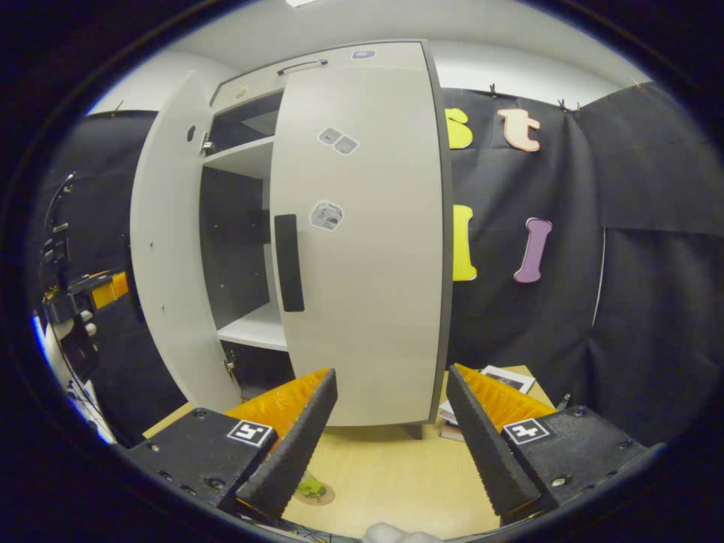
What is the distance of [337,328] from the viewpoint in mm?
369

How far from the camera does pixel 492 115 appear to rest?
2.328ft

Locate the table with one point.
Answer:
[392,483]

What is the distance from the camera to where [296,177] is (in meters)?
0.324

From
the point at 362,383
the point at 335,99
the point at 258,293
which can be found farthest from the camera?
the point at 258,293

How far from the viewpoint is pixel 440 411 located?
0.488 metres

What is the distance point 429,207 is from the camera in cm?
32.5

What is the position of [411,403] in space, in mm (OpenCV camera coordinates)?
(90, 292, 397)

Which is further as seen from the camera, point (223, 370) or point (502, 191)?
point (502, 191)

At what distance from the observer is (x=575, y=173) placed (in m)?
0.661

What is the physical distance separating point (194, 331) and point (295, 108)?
1.716 feet

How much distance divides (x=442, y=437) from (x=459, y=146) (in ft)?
3.655

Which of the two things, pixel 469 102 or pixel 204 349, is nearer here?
pixel 204 349

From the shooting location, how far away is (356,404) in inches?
15.88

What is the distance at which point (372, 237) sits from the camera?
34.4 centimetres

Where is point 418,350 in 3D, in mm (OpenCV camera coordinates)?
(92, 148, 371)

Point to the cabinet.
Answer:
[294, 241]

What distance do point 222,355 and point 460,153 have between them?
1091 millimetres

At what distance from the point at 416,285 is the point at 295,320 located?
0.199 m

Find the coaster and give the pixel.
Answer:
(329,495)
